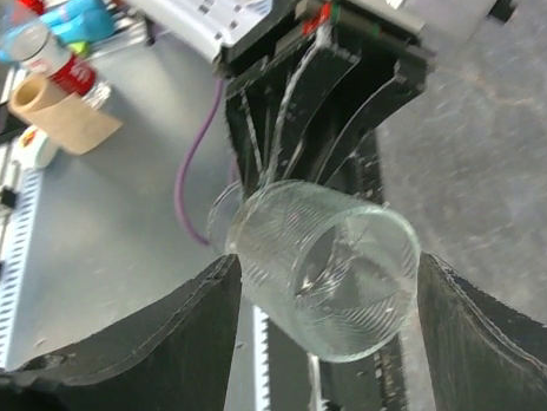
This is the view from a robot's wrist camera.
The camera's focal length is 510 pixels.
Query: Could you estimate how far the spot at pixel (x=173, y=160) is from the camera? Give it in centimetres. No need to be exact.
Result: 69
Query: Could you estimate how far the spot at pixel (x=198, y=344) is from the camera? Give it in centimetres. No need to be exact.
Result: 10
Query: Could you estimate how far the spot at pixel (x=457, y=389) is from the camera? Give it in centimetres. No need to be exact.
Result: 10
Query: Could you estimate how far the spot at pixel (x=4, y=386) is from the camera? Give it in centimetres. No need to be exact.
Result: 5
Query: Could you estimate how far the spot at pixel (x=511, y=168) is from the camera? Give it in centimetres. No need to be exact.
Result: 50
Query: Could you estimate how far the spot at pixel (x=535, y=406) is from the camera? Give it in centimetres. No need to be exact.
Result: 6
